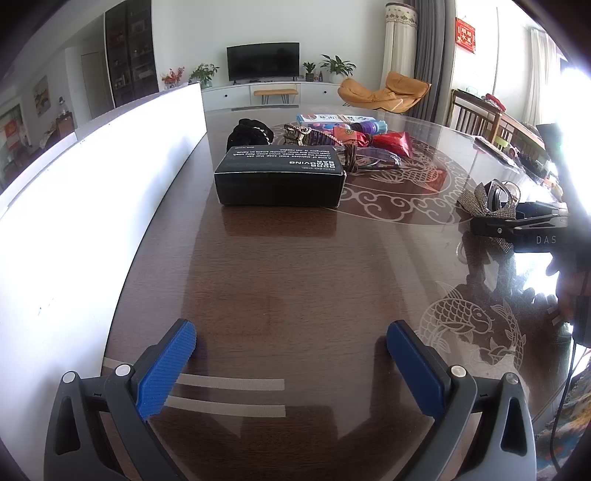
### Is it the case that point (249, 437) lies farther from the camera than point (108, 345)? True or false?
False

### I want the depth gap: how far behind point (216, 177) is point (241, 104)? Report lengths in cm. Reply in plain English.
That's about 209.9 centimeters.

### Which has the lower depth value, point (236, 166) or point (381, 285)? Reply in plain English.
Point (381, 285) is closer to the camera.

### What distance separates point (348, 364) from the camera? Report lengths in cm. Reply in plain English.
Approximately 10.4 centimeters.

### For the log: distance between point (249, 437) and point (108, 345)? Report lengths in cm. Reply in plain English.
~10.4 centimeters

